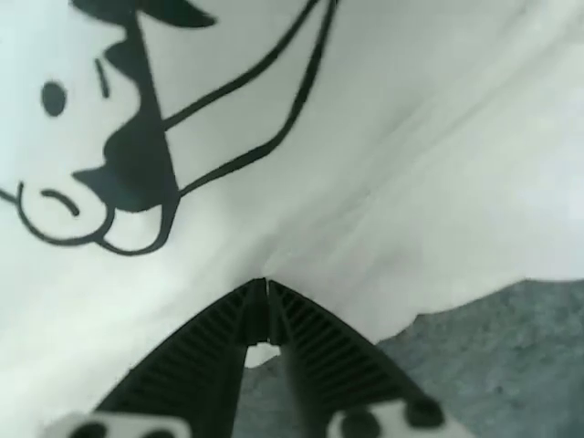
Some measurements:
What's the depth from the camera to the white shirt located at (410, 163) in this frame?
In this image, the depth of the white shirt located at (410, 163) is roughly 0.122 m.
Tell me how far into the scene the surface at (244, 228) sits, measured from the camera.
The scene depth at the surface at (244, 228) is 0.129 m.
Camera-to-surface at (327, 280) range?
Seen from the camera, the surface at (327, 280) lies at a depth of 0.135 m.
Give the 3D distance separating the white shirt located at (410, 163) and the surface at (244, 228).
The white shirt located at (410, 163) and the surface at (244, 228) sit about 0.054 m from each other.
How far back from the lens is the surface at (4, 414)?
In this image, the depth of the surface at (4, 414) is roughly 0.169 m.
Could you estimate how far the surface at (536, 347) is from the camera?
Relative to the camera, the surface at (536, 347) sits at a depth of 0.159 m.
